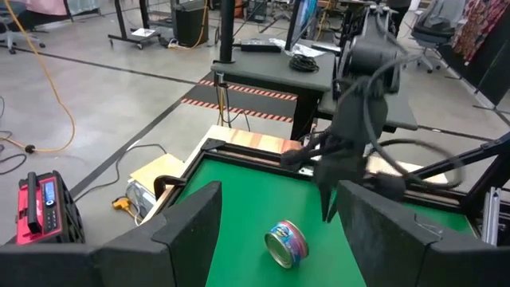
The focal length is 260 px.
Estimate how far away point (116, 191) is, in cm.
172.7
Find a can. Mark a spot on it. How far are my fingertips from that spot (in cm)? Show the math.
Where the fingertips would meet: pixel (281, 190), depth ≈ 11.0 cm
Can: pixel (285, 241), depth ≈ 47.0 cm
Forward = object depth - fingertip depth = 47.0 - 11.0 = 36.0 cm
Right of the fingertips ≈ 4.2 cm
Down from the fingertips ≈ 15.7 cm
Distance = √(forward² + right² + down²) = √(36.0² + 4.2² + 15.7²) = 39.5 cm
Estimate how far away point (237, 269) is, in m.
0.505
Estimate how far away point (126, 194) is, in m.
1.638
